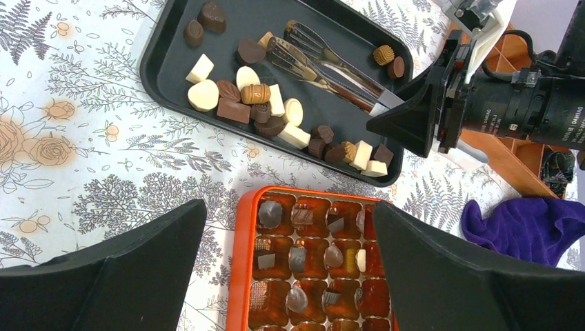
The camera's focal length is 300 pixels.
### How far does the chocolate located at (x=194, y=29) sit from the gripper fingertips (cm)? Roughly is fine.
The gap is 27 centimetres.

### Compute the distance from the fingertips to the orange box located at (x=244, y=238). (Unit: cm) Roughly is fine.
Looks like 15 centimetres.

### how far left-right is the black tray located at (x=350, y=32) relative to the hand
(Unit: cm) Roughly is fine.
About 9 centimetres to the right, I think.

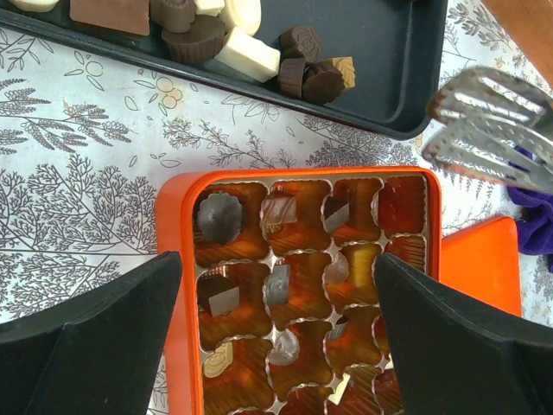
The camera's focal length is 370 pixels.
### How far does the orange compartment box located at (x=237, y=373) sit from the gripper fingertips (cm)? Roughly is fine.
The gap is 13 centimetres.

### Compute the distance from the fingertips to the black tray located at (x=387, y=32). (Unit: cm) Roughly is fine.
Looks like 24 centimetres.

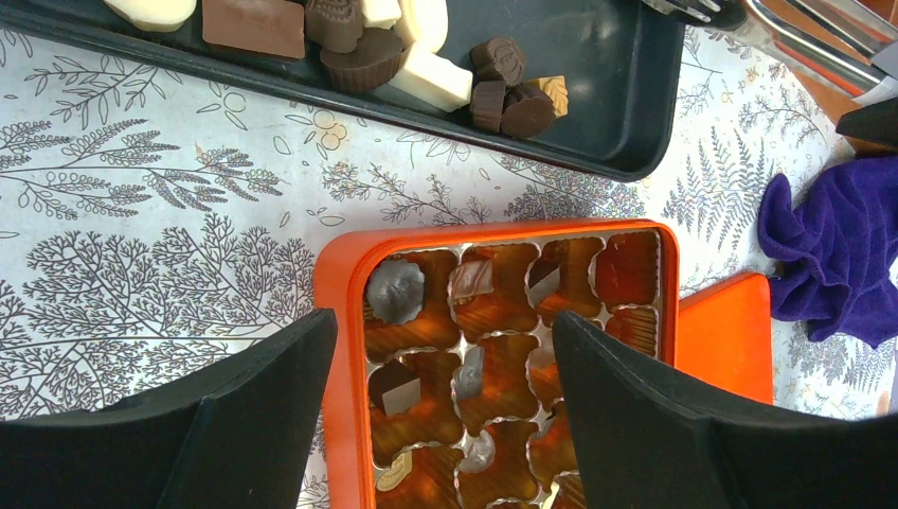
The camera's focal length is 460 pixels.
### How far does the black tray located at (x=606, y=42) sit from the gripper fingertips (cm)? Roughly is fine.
The gap is 23 centimetres.

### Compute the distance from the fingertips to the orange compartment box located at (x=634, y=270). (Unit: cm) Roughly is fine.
Looks like 15 centimetres.

